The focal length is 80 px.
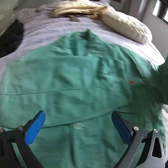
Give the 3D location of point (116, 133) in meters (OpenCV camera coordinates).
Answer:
(0.096, 0.136, 0.180)

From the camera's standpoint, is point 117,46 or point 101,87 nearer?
point 101,87

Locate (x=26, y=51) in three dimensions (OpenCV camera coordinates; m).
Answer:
(-0.288, -0.171, 0.302)

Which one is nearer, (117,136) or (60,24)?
(117,136)

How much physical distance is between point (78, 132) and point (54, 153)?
0.090 meters

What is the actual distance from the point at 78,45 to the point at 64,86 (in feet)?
0.540

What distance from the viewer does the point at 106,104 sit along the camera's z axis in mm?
204

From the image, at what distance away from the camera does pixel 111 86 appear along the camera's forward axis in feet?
0.742

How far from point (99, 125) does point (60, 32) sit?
466mm

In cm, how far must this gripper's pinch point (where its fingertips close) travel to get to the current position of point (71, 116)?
7.1

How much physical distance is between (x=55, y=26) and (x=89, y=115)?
526 millimetres

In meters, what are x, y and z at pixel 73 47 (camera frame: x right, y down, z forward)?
(-0.035, -0.137, 0.274)

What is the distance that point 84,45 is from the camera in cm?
27.5

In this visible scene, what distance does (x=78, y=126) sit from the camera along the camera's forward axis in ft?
0.590

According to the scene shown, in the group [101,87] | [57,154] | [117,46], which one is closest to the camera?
[57,154]

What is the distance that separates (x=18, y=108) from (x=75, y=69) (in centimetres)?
21.3

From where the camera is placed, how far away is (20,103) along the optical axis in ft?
0.582

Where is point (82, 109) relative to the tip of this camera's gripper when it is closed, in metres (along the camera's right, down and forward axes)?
(0.009, 0.024, 0.067)

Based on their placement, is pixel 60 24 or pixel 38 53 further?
pixel 60 24

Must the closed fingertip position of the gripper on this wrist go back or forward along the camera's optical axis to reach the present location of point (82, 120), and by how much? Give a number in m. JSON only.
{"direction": "forward", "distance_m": 0.058}

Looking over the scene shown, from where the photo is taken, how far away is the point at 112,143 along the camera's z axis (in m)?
0.163

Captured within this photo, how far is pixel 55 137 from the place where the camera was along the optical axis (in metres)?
0.153

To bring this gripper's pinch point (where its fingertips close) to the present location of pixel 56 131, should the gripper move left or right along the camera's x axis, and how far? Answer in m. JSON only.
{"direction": "left", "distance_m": 0.053}

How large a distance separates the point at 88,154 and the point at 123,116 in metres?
0.145

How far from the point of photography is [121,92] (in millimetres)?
223

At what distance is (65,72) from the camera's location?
237mm

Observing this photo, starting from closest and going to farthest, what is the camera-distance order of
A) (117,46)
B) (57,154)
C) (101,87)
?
(57,154) → (101,87) → (117,46)
